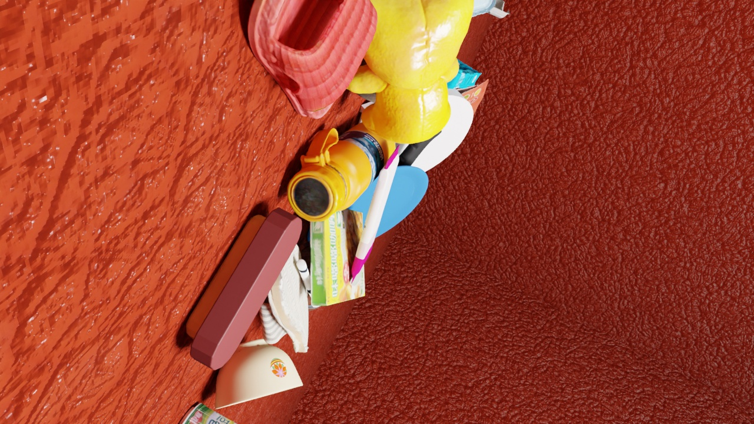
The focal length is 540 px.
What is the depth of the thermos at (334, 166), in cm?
68.6
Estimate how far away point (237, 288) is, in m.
0.534
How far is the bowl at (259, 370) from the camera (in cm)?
74.0
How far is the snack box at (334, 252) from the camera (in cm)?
76.8
